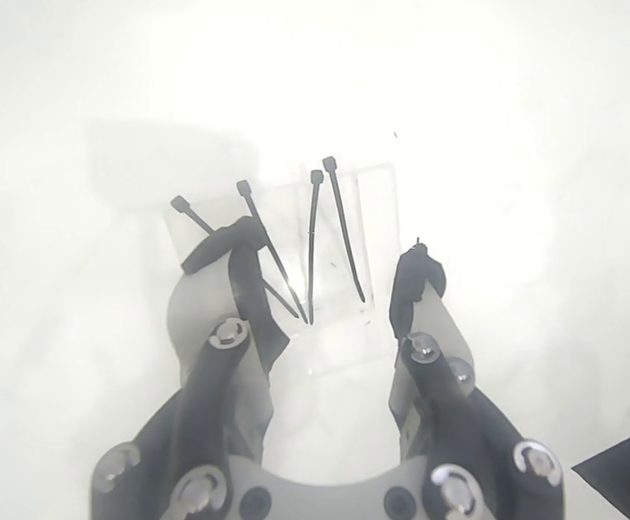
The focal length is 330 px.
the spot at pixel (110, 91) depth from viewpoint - 0.149 metres
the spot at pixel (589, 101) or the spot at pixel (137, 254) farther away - the spot at pixel (589, 101)
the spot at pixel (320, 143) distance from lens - 0.172 metres
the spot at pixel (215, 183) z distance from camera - 0.167 metres
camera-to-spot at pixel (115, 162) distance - 0.156 metres
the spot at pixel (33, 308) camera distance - 0.166 metres
